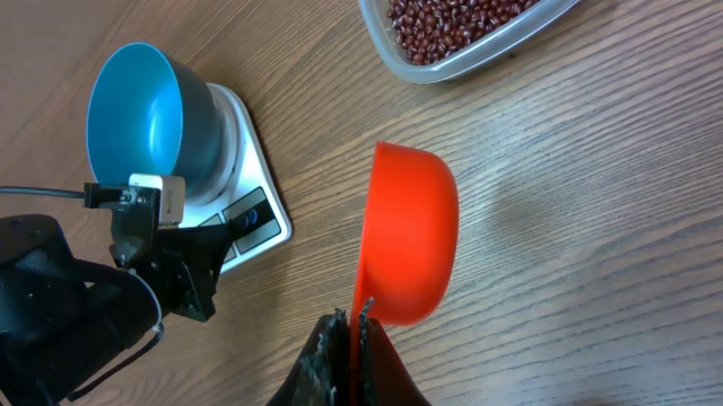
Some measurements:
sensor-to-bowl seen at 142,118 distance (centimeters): 43.2
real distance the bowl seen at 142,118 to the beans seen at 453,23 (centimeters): 36.7
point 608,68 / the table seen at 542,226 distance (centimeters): 12.3
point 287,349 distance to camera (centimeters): 40.1
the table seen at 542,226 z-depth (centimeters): 28.1
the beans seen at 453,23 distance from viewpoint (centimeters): 26.4
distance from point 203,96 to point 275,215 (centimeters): 13.7
